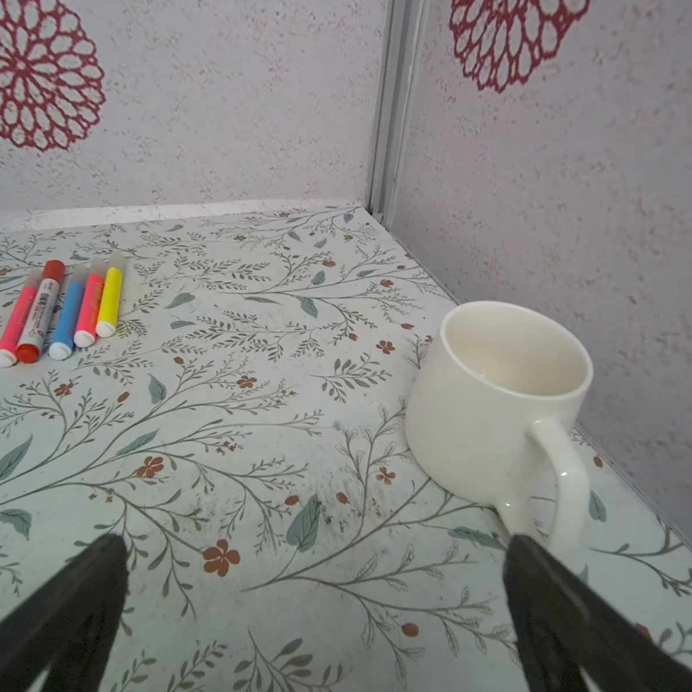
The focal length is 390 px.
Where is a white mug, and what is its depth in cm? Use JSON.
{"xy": [507, 371], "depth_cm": 26.3}
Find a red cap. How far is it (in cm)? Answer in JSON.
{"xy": [53, 270], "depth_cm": 40.0}
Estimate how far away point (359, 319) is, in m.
0.381
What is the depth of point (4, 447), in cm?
25.8
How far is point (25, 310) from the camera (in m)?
0.348
